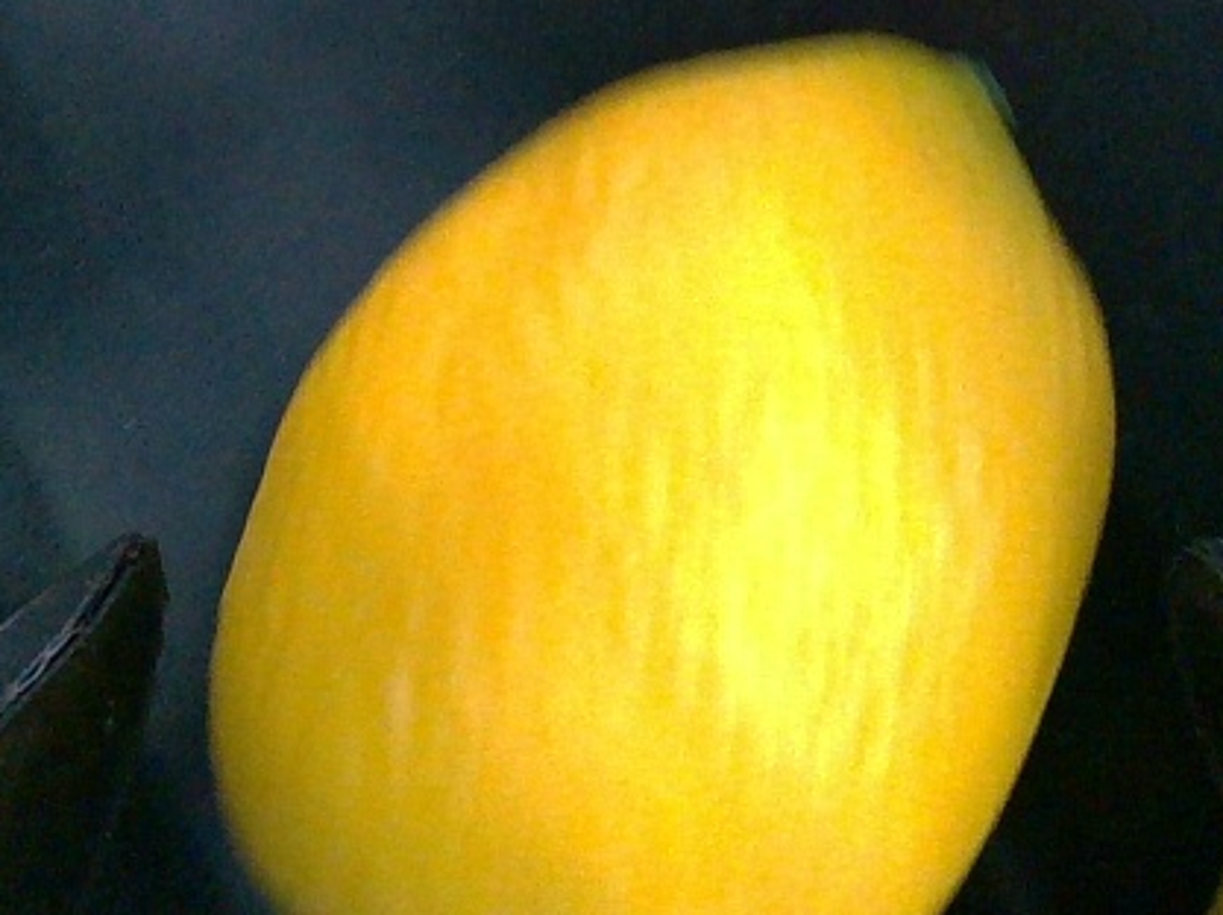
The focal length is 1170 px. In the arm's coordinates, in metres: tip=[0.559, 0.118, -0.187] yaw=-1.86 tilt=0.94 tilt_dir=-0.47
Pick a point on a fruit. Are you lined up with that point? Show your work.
Fruit: pixel (667, 546)
Spot straight below the gripper: (652, 581)
Gap right in the picture ≈ -0.009 m
Gap up in the picture ≈ -0.003 m
Picture right, in the arm's axes = (cos(yaw), sin(yaw)) = (cos(-1.86), sin(-1.86)) = (-0.285, -0.958)
Picture up, in the arm's axes = (-sin(yaw), cos(yaw)) = (0.958, -0.285)
Move = gap right × picture right + gap up × picture up = -0.009 × (-0.285, -0.958) + (-0.003) × (0.958, -0.285) = (0.000, 0.009) m
Goal = tip + move = (0.559, 0.118) + (0.000, 0.009) = (0.559, 0.127) m
Distance to move = √(0.000² + 0.009²) = 0.009 m
Lined up (within 0.02 m)? 0.009 < 0.02, so yes
